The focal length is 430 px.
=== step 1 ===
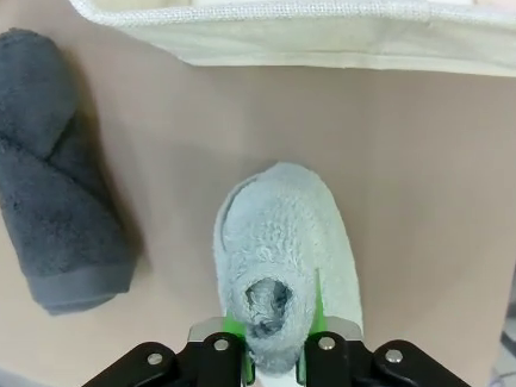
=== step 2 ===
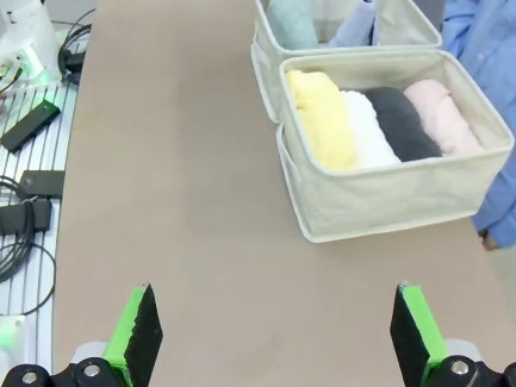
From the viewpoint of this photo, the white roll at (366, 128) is 23.0 in away.
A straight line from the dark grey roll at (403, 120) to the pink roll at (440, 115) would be 2.4 in long.
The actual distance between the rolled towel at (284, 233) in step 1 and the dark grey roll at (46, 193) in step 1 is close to 7.6 in.
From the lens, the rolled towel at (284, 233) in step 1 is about 5.4 in away.
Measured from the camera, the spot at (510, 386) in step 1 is 49.3 in away.
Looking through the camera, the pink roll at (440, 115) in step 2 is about 23.6 in away.
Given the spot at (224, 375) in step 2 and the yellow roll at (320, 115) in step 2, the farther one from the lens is the yellow roll at (320, 115) in step 2.
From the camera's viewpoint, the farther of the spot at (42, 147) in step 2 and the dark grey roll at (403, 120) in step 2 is the spot at (42, 147) in step 2.
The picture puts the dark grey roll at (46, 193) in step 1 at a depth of 10.3 in.
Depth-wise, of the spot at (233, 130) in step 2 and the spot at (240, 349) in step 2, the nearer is the spot at (240, 349) in step 2.
